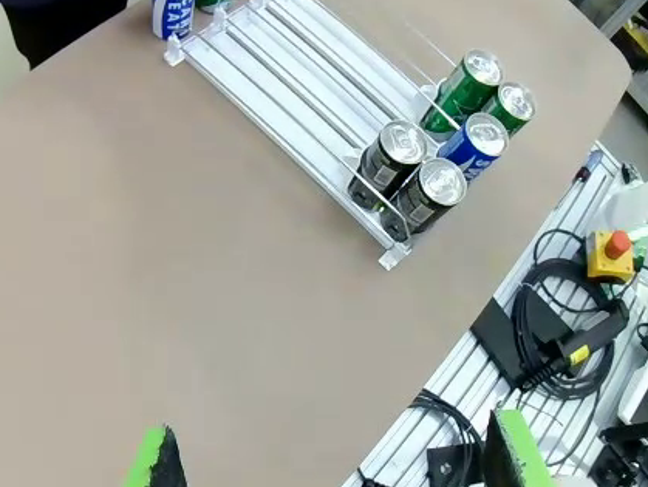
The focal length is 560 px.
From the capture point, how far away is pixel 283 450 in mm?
540

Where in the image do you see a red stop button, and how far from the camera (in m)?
[616, 241], 0.820 m

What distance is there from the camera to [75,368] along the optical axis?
1.672 feet

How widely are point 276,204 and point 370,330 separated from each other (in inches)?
6.87

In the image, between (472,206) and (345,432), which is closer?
(345,432)

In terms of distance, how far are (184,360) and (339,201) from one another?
0.825ft

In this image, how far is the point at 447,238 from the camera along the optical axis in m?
0.676

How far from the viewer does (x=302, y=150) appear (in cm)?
65.3

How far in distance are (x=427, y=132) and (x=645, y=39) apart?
2082 millimetres

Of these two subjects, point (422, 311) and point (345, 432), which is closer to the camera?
point (345, 432)

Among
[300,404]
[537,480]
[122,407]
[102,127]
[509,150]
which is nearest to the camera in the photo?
[537,480]

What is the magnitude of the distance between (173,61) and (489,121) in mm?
380

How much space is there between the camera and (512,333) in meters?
0.817

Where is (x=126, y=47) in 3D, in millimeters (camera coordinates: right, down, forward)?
(-245, -251, 648)

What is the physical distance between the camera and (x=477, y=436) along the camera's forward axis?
2.361ft

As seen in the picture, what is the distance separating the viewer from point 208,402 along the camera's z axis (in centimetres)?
53.5

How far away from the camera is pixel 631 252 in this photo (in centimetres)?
84.2

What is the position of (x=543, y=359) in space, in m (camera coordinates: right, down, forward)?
(0.340, 0.174, 0.806)
